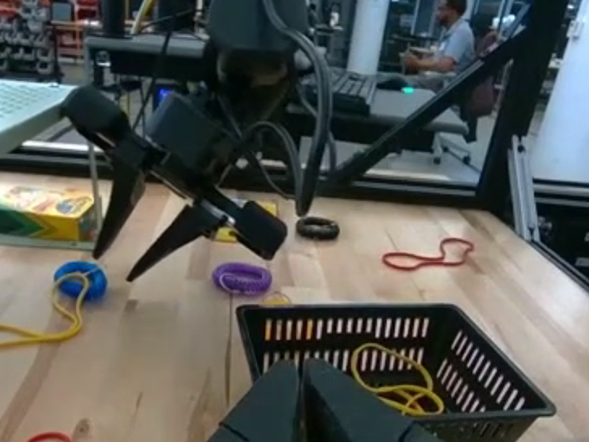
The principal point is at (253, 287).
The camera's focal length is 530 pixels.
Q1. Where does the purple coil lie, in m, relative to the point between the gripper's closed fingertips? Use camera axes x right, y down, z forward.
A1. (-0.023, -0.026, 0.373)

